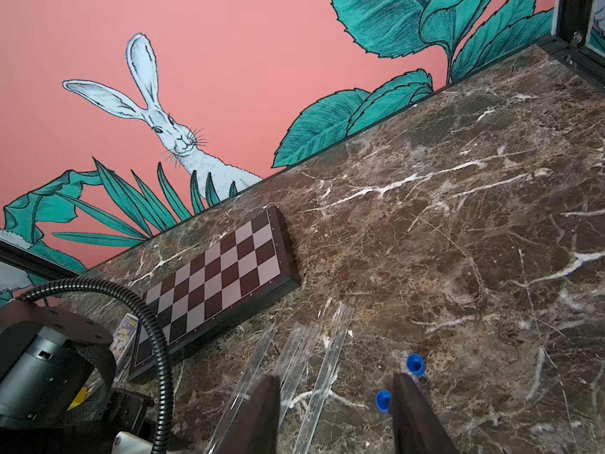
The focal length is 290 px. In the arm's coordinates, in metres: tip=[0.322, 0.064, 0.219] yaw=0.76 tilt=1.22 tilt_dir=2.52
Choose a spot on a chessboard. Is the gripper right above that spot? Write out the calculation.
Chessboard: pixel (218, 278)
Where the gripper would land: (445, 446)
Error right in the picture ~ -0.280 m
Error up in the picture ~ 0.196 m
Picture right, in the arm's axes = (cos(yaw), sin(yaw)) = (cos(0.76), sin(0.76)) = (0.725, 0.689)
Picture up, in the arm's axes = (-sin(yaw), cos(yaw)) = (-0.689, 0.725)
Move = error right * picture right + error up * picture up = -0.280 * (0.725, 0.689) + 0.196 * (-0.689, 0.725) = (-0.338, -0.051) m
Goal = tip + move = (0.322, 0.064) + (-0.338, -0.051) = (-0.016, 0.013) m
Distance to move = sqrt((-0.338)**2 + (-0.051)**2) = 0.342 m
Lined up (within 0.02 m)? 0.342 >= 0.02, so no
